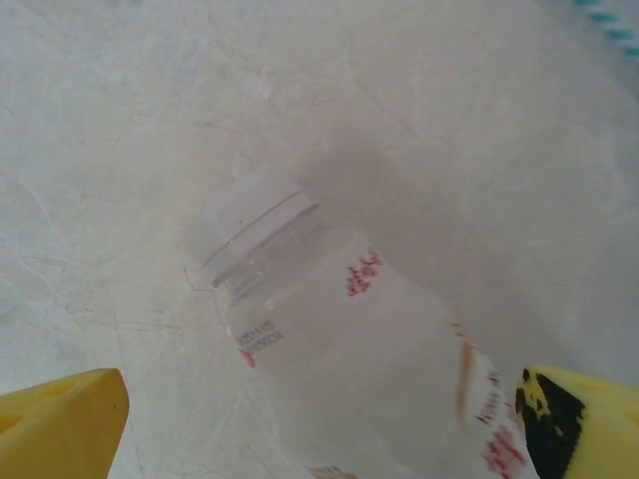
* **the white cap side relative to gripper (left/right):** left
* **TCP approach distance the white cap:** 3.9 centimetres
